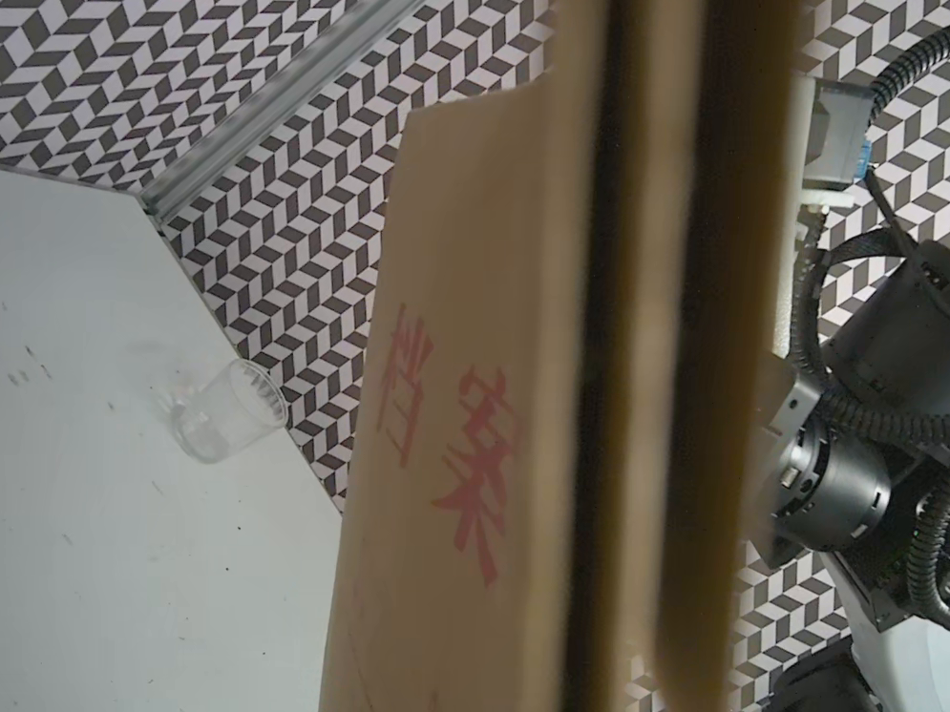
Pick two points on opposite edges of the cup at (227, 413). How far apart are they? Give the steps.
Real span ≈ 6.6 cm
Edges: (210, 382), (246, 446)
Span in the image = √((246 - 210)² + (446 - 382)²) = 73 px
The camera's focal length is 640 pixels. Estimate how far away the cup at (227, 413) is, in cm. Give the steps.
Distance = focal length · real span / span in the image = 640 · 6.6 / 73 = 57.9 cm
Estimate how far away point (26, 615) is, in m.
0.399
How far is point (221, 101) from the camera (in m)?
0.715
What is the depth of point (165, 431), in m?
0.593
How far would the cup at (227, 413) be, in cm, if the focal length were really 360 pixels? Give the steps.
Distance = focal length · real span / span in the image = 360 · 6.6 / 73 = 32.5 cm
